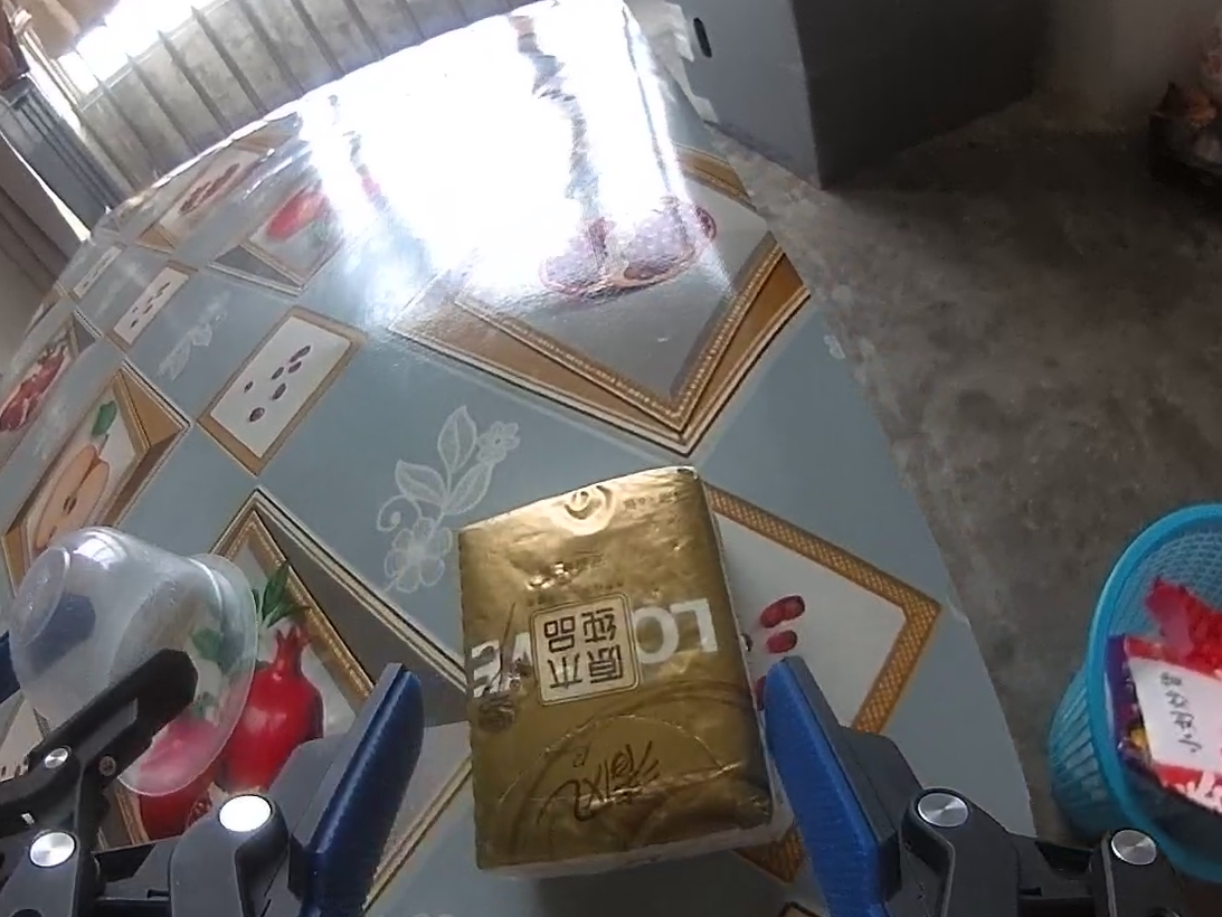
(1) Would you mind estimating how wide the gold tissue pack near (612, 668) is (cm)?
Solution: 5.1cm
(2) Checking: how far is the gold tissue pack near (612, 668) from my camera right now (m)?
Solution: 0.119m
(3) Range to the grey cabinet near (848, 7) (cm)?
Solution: 67.9cm
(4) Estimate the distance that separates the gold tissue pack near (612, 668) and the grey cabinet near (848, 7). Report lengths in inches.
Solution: 37.1in
